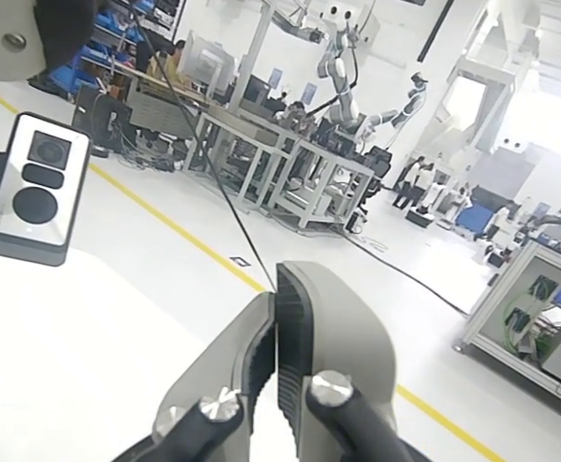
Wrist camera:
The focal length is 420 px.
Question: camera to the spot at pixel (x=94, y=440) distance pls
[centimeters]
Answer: From where the picture was taken, the spot at pixel (x=94, y=440) is about 34.5 centimeters away.

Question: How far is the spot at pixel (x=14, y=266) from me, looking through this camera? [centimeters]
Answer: The spot at pixel (x=14, y=266) sits 54.2 centimeters from the camera.

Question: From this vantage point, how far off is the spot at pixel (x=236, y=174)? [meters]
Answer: The spot at pixel (x=236, y=174) sits 4.433 meters from the camera.

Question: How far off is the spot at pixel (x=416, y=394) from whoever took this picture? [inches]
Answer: Looking through the camera, the spot at pixel (x=416, y=394) is about 85.8 inches away.

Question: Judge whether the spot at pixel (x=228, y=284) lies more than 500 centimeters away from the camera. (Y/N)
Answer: N

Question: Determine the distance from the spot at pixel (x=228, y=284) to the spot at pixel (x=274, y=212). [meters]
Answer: The vector from the spot at pixel (x=228, y=284) to the spot at pixel (x=274, y=212) has a length of 1.925 meters.

